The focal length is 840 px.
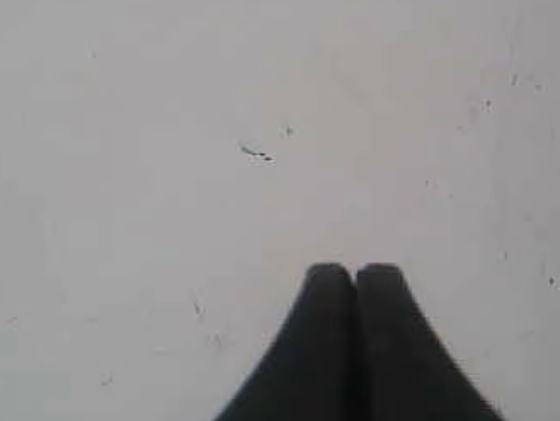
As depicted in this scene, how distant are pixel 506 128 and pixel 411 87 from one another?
4.2cm

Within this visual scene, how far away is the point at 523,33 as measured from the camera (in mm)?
334

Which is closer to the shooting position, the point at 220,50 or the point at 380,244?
the point at 380,244

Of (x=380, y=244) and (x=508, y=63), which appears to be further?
(x=508, y=63)

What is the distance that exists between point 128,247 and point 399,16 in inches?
5.95

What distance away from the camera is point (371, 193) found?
29.5cm

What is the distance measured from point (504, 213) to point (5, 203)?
0.181m

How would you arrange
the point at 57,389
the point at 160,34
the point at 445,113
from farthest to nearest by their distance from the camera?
the point at 160,34
the point at 445,113
the point at 57,389

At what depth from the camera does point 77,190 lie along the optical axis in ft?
1.048

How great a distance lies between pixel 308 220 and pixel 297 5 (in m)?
0.121

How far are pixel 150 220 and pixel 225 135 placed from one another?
0.148 ft

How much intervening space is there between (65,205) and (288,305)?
9.7 centimetres

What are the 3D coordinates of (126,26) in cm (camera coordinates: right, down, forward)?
(-6.9, -8.3, 37.6)

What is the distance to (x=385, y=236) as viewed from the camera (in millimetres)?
283

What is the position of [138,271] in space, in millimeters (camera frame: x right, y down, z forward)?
(-47, 20, 292)

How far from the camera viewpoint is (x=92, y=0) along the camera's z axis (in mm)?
393

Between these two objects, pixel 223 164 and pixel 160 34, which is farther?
pixel 160 34

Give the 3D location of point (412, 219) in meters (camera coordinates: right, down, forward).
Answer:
(0.045, 0.003, 0.286)

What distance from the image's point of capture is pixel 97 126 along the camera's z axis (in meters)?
0.339

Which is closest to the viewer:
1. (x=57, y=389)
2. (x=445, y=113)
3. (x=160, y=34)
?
(x=57, y=389)

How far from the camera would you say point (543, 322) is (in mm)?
254

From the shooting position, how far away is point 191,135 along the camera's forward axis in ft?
1.074

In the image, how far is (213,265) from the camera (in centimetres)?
28.8
